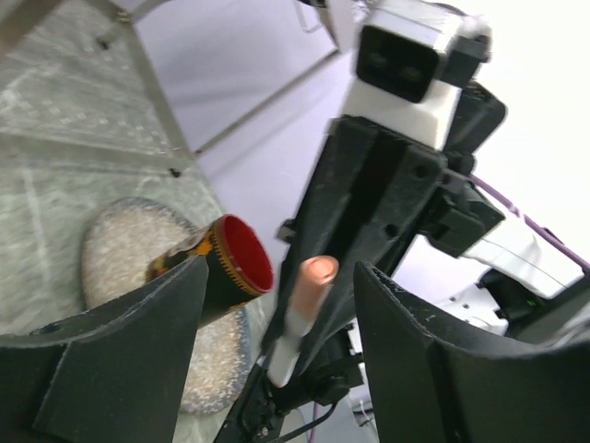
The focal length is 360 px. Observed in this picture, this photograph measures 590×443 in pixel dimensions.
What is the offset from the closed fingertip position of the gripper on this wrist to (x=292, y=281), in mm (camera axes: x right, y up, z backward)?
(5, -10, -25)

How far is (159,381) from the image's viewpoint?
3.92 inches

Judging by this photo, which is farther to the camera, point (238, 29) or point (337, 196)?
point (238, 29)

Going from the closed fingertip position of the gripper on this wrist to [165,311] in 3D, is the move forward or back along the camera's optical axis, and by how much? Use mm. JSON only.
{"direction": "back", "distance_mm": 46}

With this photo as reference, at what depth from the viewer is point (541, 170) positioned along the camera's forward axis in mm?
677

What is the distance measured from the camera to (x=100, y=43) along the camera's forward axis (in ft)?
2.068

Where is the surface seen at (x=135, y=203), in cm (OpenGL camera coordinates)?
(-19.8, 2.6, -45.2)

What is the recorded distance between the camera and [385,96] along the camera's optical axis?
182 mm

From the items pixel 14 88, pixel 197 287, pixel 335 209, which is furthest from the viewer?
pixel 14 88

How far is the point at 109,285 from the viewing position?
1.180ft

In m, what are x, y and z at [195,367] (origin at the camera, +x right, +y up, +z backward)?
(-0.112, -0.164, -0.410)

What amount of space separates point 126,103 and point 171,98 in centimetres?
19.5

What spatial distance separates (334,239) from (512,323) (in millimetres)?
367

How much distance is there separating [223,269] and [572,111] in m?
0.692

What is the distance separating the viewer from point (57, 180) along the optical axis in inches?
15.03

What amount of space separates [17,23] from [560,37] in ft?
2.780

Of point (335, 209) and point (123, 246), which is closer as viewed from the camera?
point (335, 209)

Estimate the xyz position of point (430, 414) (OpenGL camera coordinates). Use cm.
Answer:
(2.6, -3.6, -6.7)

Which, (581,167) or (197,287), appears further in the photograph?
(581,167)

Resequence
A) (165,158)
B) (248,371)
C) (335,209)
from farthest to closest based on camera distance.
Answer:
(165,158) > (248,371) > (335,209)

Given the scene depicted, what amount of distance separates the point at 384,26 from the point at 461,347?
140 mm

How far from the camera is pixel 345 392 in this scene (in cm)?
46.9

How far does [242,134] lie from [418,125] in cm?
62.7

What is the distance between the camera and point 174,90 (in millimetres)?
777

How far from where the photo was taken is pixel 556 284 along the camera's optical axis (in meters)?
0.401

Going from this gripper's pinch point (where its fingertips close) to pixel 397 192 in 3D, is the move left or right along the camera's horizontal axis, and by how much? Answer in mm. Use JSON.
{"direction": "right", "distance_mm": 57}

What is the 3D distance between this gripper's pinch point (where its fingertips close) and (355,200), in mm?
61
